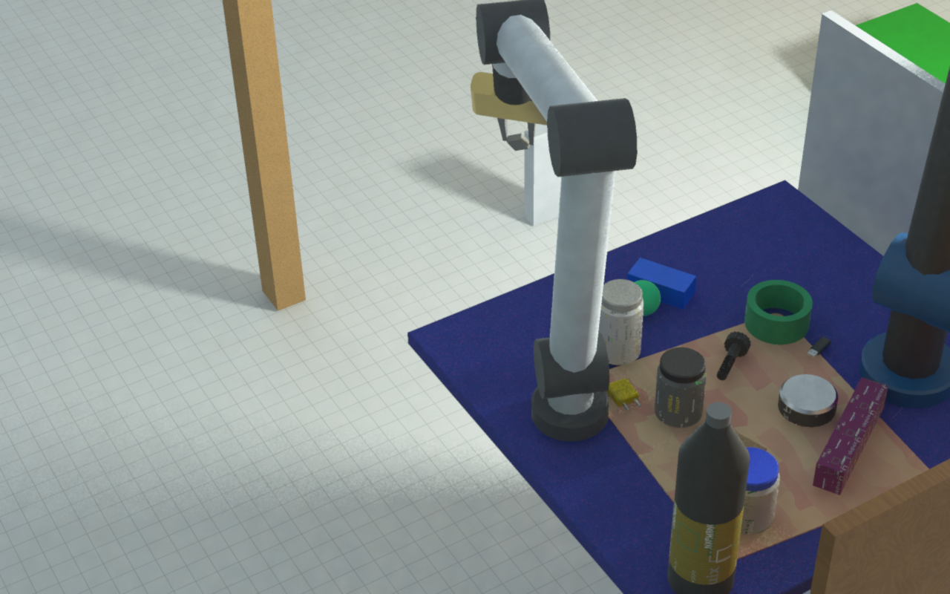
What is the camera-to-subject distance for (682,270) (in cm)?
262.6

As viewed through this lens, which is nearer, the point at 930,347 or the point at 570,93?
the point at 570,93

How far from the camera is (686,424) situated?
233.3cm

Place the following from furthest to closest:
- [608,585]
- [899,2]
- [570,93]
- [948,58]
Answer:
[899,2], [948,58], [608,585], [570,93]

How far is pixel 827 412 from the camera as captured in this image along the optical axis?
2323 millimetres

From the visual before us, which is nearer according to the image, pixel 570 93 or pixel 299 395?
pixel 570 93

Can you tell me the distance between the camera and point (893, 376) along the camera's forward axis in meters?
2.373

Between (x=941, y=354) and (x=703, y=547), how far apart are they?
57.6 cm

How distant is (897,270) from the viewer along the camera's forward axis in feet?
7.444

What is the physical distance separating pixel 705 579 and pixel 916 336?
526 mm

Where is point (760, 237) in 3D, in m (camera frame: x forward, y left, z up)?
(2.688, -0.480, 0.099)

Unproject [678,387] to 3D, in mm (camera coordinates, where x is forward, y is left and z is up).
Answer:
(2287, -292, -130)

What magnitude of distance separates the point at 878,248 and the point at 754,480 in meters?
0.752

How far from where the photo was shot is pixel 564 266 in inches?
82.65

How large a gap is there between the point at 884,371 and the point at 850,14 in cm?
267.8

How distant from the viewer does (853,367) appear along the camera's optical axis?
96.04 inches

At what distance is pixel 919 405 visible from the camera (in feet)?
7.747
